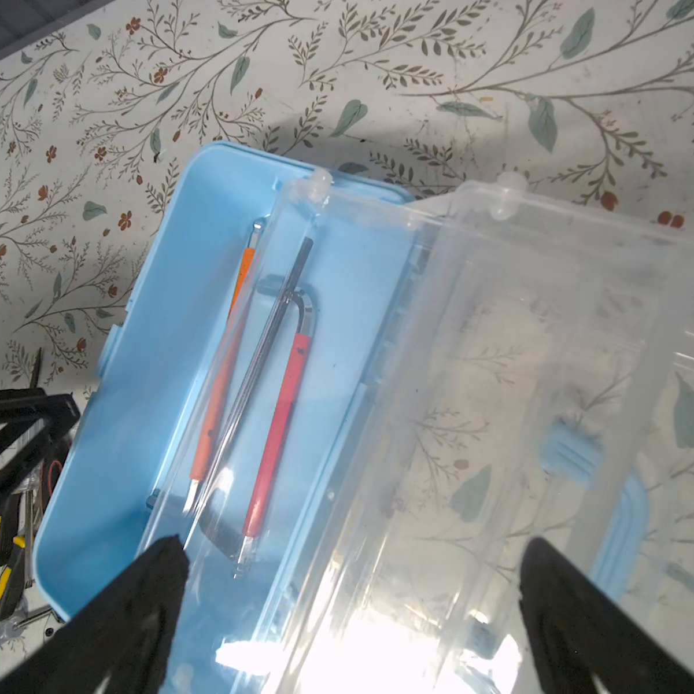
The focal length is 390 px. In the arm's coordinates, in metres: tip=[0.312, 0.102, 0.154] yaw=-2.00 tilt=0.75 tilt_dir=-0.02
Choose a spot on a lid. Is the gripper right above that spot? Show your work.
Lid: at (516, 369)
Where the gripper would land: (433, 482)
Error right in the picture ~ 0.050 m
Error up in the picture ~ 0.059 m
Picture right, in the arm's axes = (cos(yaw), sin(yaw)) = (cos(-2.00), sin(-2.00)) = (-0.416, -0.909)
Picture up, in the arm's axes = (-sin(yaw), cos(yaw)) = (0.909, -0.416)
Move = error right * picture right + error up * picture up = 0.050 * (-0.416, -0.909) + 0.059 * (0.909, -0.416) = (0.033, -0.070) m
New position = tip + move = (0.312, 0.102) + (0.033, -0.070) = (0.345, 0.032) m
Distance to move = sqrt(0.033**2 + (-0.070)**2) = 0.077 m
Lined up (within 0.02 m)? 0.077 >= 0.02, so no
